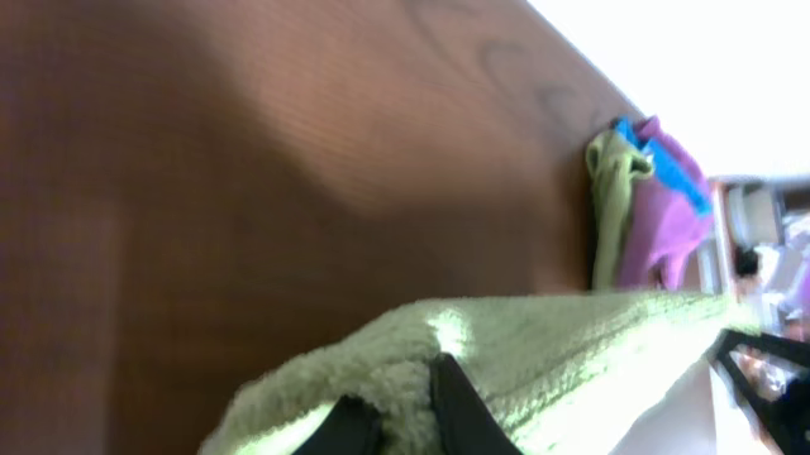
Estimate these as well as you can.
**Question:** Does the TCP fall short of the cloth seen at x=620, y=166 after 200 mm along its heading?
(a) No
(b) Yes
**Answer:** b

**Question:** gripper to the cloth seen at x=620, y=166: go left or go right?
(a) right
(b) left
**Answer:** a

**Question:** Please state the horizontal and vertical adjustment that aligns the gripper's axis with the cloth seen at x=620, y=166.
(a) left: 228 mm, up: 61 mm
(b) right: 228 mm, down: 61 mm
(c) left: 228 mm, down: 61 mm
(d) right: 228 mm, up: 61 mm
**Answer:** b

